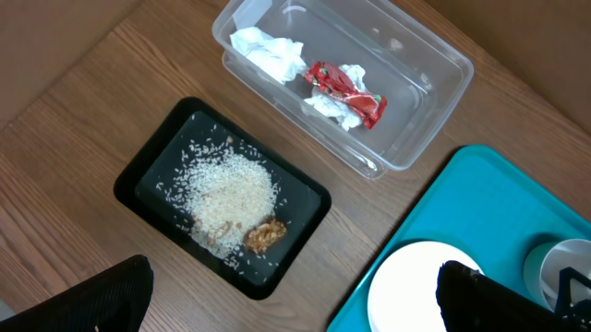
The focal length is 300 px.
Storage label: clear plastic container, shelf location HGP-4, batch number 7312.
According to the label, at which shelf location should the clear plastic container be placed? The clear plastic container should be placed at shelf location HGP-4.
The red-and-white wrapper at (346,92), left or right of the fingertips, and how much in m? right: 0.072 m
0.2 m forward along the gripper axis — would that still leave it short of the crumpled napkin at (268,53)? yes
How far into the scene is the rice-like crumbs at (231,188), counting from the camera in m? approx. 0.460 m
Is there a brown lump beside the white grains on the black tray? Yes, there is a brown lump beside the white grains.
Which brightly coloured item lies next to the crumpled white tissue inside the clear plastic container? A red wrapper lies next to the crumpled white tissue.
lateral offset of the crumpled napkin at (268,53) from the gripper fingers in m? left: 0.044 m
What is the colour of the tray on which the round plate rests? Turquoise blue
